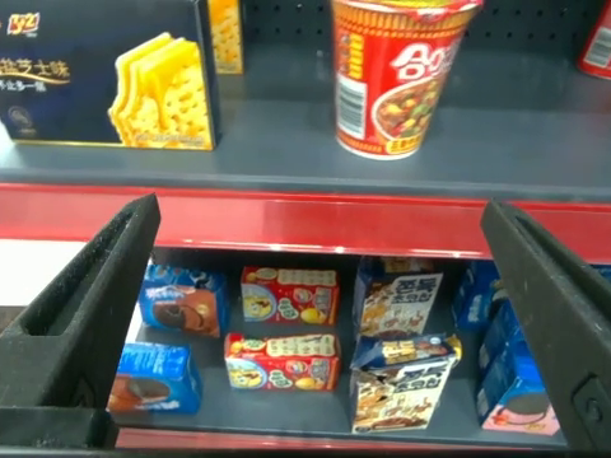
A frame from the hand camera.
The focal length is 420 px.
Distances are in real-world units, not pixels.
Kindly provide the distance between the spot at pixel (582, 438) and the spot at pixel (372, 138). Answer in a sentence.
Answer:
The spot at pixel (582, 438) and the spot at pixel (372, 138) are 21 centimeters apart.
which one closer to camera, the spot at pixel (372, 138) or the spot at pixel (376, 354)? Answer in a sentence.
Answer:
Of the spot at pixel (372, 138) and the spot at pixel (376, 354), the shallower in depth is the spot at pixel (372, 138).
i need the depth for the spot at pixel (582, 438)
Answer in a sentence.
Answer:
The spot at pixel (582, 438) appears at a camera distance of 8 centimeters.
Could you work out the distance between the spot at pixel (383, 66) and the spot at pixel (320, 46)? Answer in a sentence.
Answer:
Between the spot at pixel (383, 66) and the spot at pixel (320, 46), the distance is 25 centimeters.
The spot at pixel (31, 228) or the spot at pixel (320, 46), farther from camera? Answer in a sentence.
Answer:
Comparing how far the spot at pixel (31, 228) and the spot at pixel (320, 46) are from the camera, the farther is the spot at pixel (320, 46).
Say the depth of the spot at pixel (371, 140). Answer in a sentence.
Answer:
In this image, the depth of the spot at pixel (371, 140) is roughly 27 centimeters.
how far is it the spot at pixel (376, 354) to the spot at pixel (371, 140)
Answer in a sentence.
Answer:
Measured in 3D, the distance from the spot at pixel (376, 354) to the spot at pixel (371, 140) is 25 centimeters.
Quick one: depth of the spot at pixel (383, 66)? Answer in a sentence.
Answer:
The scene depth at the spot at pixel (383, 66) is 23 centimeters.
